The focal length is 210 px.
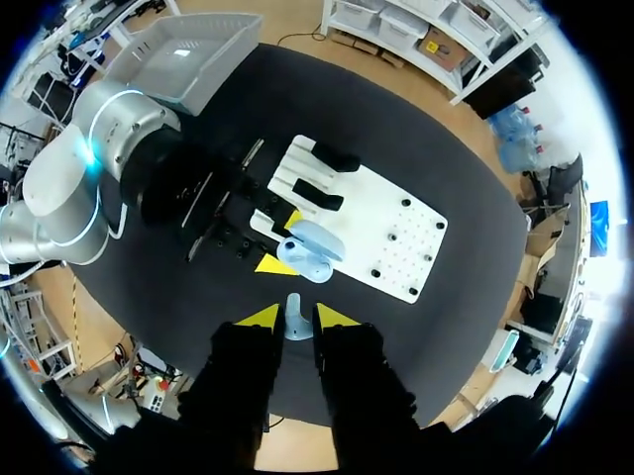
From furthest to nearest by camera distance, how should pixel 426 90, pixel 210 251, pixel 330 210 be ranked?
pixel 426 90, pixel 210 251, pixel 330 210

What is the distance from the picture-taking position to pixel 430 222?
306 mm

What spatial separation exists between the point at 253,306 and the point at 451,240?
0.36m

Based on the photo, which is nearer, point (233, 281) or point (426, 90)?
point (233, 281)

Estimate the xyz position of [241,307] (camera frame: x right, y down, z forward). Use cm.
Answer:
(-9.7, 11.7, 29.6)

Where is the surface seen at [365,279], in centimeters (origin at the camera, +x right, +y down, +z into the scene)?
(9.0, 7.3, 30.1)

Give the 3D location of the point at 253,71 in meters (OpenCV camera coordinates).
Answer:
(-0.096, -0.297, 0.298)

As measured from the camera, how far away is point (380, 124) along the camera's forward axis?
1.014 ft

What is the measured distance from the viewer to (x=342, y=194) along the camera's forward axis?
0.30 metres

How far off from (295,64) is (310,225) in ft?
1.12

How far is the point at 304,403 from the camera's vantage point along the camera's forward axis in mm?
302

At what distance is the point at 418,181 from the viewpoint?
31.1cm

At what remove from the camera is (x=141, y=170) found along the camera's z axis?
0.09 metres

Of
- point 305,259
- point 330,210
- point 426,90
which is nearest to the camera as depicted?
point 305,259

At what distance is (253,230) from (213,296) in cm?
12.3

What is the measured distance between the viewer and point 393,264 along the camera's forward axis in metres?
0.30

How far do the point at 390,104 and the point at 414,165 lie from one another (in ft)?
0.41

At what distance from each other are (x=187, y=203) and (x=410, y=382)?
495mm

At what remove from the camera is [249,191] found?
17.2cm

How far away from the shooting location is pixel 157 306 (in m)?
0.28

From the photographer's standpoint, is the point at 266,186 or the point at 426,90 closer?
the point at 266,186

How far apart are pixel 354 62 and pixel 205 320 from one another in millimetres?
1621
